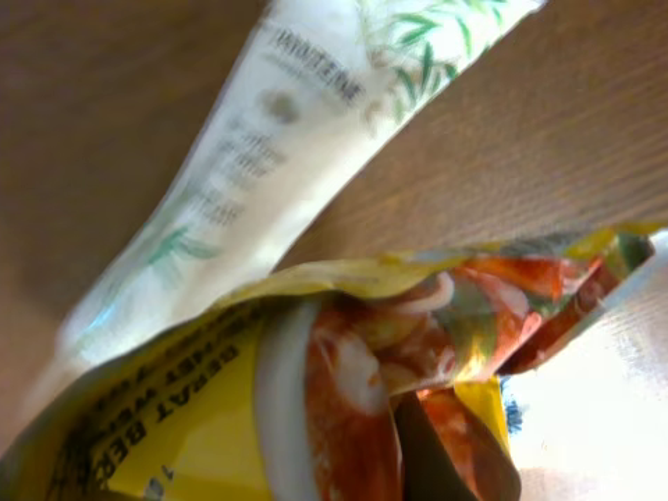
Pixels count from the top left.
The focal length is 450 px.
Which one is deeper in the image, the white tube near (269, 153) or the yellow packet near (269, 404)?
(A) the white tube
(B) the yellow packet
(A)
Which of the surface at (309, 106) and the surface at (565, 202) is at the front, depth-wise?
(A) the surface at (309, 106)
(B) the surface at (565, 202)
(A)
Need depth of the surface at (555, 80) from the camera.
(A) 160 mm
(B) 325 mm
(C) 39 mm
(D) 79 mm
(A)
Estimate depth: the surface at (466, 276).
(A) 201 mm
(B) 409 mm
(C) 99 mm
(D) 49 mm
(C)
Quick one: depth of the surface at (528, 92)?
(A) 85 mm
(B) 308 mm
(C) 161 mm
(D) 588 mm
(C)
